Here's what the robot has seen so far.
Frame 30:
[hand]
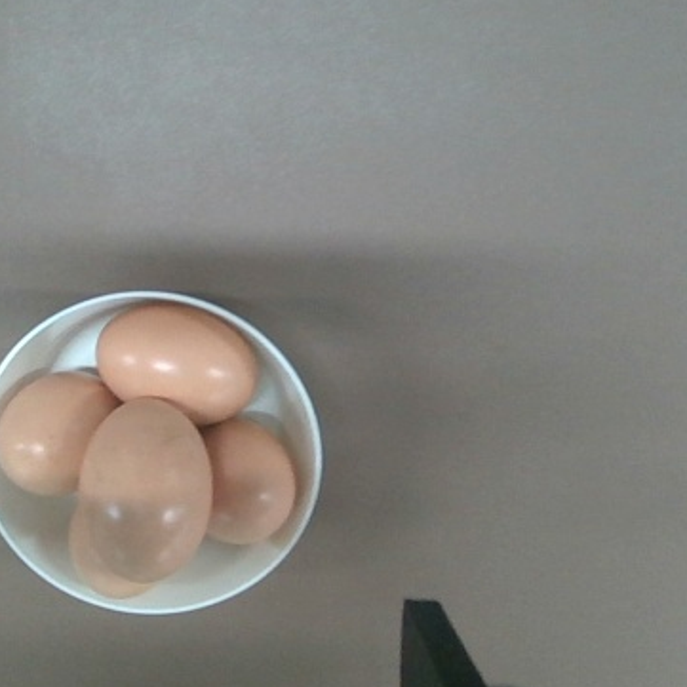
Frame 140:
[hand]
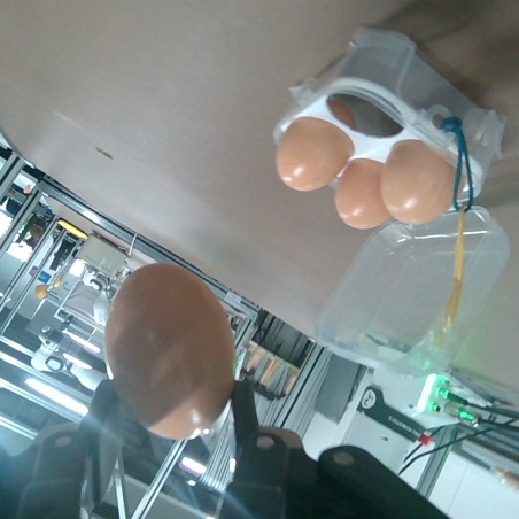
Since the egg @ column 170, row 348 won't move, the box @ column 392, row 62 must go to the left in the image to meet it.
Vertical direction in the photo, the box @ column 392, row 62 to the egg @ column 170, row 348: down.
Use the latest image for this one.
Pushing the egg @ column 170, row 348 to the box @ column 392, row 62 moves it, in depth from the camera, farther
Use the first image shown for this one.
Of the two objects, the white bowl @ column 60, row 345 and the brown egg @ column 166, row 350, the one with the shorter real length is the brown egg.
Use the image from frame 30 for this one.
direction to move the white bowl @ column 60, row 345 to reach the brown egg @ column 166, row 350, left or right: right
